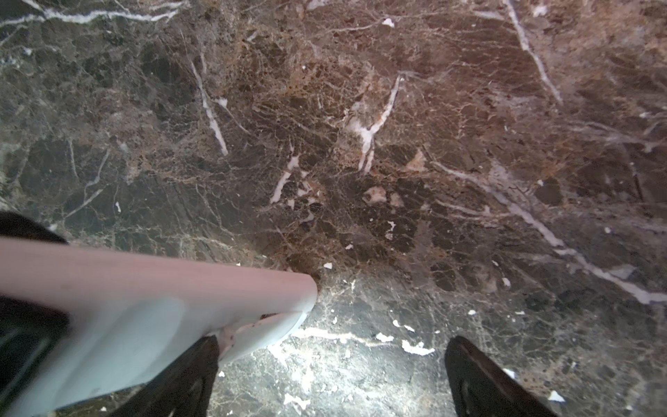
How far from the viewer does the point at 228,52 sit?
7.70 inches

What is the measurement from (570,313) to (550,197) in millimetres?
70

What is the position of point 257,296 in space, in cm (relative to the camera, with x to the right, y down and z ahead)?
(-3.4, 3.5, 10.7)

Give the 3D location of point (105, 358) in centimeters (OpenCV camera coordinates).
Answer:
(-6.4, 3.8, 6.6)

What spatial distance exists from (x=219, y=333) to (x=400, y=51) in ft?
0.66

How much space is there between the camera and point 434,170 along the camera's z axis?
0.540 feet

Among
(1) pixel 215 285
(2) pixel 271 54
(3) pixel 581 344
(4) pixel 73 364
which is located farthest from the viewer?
(2) pixel 271 54

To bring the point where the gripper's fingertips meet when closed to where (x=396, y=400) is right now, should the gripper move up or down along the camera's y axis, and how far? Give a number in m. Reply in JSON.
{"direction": "down", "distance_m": 0.067}

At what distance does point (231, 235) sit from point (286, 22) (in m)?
0.17

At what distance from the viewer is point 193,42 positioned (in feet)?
0.66

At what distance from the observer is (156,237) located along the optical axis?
0.20 meters

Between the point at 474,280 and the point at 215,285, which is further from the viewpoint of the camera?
the point at 474,280

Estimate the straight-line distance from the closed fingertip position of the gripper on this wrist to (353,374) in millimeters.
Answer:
91

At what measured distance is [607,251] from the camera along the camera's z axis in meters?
0.15

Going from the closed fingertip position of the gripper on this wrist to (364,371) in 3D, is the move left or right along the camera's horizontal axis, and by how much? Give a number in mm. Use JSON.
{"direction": "right", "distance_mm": 25}

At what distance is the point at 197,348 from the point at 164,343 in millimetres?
11

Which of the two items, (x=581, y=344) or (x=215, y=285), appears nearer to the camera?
(x=215, y=285)

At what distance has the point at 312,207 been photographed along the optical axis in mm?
177

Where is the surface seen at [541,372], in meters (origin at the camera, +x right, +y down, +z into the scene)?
(0.134, 0.093, 0.148)

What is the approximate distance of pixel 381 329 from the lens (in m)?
0.16

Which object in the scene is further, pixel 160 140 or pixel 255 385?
pixel 160 140

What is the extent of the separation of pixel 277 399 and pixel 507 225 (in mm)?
199

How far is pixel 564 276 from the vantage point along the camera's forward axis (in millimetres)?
149

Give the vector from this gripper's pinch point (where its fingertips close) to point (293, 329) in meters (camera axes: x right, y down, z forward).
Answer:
(-0.025, 0.025, 0.070)

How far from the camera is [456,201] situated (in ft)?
0.53

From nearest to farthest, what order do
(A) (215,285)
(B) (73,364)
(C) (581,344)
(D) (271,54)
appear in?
(B) (73,364), (A) (215,285), (C) (581,344), (D) (271,54)

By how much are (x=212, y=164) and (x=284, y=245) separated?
0.288 ft
